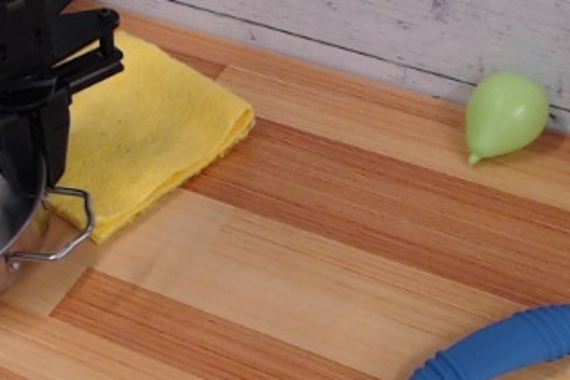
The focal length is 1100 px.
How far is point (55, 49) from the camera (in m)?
0.447
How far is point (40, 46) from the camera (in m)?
0.434
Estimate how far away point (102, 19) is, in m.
0.463
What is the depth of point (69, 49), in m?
0.448
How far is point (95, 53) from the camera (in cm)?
47.5
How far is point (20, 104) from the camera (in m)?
0.454
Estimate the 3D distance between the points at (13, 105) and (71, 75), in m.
0.029
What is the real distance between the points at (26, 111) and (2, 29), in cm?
5.0
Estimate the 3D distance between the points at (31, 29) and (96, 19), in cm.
4.3
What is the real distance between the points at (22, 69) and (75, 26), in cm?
3.6
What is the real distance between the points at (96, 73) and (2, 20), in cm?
6.7
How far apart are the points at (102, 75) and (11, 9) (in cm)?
7.0
